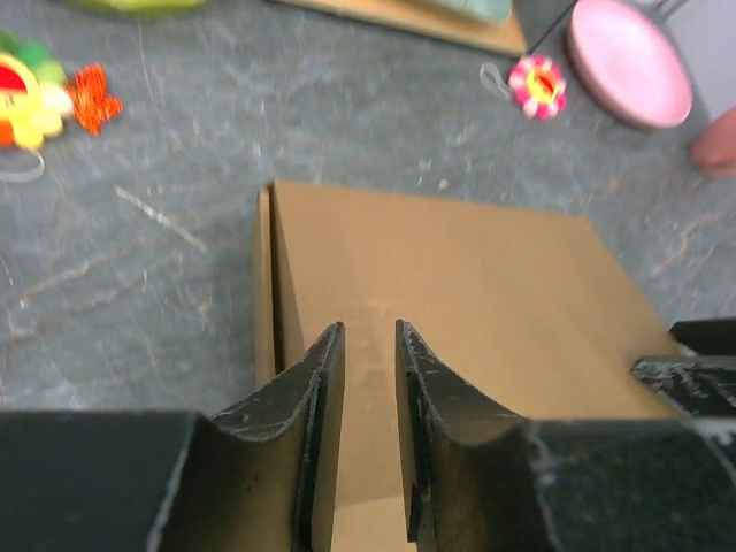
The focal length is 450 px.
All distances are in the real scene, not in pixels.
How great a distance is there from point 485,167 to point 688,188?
1.037 feet

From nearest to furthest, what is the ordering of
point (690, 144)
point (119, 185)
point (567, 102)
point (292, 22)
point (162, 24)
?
1. point (119, 185)
2. point (162, 24)
3. point (292, 22)
4. point (567, 102)
5. point (690, 144)

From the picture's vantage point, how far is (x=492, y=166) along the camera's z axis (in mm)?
430

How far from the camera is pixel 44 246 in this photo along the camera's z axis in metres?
0.260

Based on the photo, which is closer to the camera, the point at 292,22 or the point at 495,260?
the point at 495,260

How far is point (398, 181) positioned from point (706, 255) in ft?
1.313

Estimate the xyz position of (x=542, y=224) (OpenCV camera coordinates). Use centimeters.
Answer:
(12.2, -3.8, 32.6)

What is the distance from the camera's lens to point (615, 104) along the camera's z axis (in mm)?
520

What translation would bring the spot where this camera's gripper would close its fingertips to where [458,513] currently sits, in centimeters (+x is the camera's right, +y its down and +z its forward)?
(1.3, 1.2, -9.0)

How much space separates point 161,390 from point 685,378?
286 mm

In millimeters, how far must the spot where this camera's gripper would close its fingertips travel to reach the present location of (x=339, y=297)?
74

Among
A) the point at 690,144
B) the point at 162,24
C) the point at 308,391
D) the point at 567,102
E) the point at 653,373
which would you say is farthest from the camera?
the point at 690,144

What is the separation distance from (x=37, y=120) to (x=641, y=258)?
0.531 m

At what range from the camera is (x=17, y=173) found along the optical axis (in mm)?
267

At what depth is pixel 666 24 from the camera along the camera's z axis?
2.363ft

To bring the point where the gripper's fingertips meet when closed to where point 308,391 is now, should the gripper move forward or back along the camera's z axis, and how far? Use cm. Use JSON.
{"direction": "back", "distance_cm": 5.8}

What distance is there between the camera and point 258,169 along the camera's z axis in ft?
1.086

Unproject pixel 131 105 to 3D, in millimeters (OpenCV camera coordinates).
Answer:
(-168, -120, 309)

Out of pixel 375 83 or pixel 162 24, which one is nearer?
pixel 162 24

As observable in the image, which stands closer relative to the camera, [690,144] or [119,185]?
[119,185]

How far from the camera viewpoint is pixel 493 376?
22.4 centimetres

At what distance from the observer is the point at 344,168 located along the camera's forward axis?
36.1cm

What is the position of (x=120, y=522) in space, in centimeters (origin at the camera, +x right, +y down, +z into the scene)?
(-1.7, 1.7, 3.1)

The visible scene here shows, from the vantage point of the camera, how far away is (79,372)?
0.246 meters

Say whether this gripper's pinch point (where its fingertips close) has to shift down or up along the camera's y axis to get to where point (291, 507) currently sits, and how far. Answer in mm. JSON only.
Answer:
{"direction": "down", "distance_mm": 18}

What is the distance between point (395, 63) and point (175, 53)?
195 millimetres
